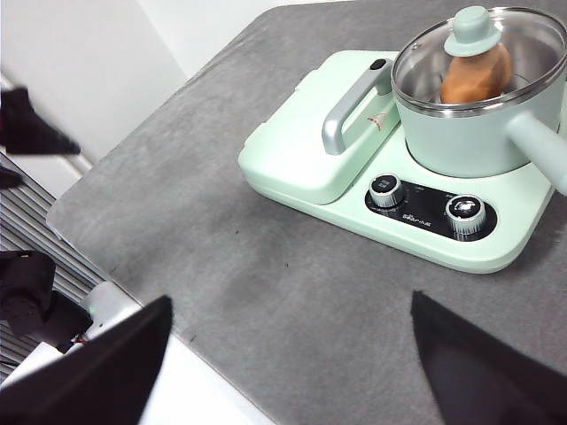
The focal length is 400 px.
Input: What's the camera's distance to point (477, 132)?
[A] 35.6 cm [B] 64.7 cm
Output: A
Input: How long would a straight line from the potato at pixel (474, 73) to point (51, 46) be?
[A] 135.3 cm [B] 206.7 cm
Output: A
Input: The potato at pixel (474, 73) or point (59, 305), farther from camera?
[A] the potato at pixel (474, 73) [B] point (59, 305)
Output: B
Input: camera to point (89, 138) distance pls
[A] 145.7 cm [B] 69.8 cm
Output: A
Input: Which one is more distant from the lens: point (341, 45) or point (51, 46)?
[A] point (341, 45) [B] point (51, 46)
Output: B
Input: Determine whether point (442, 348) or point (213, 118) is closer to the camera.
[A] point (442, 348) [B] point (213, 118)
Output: A
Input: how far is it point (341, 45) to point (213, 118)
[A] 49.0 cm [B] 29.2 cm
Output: B
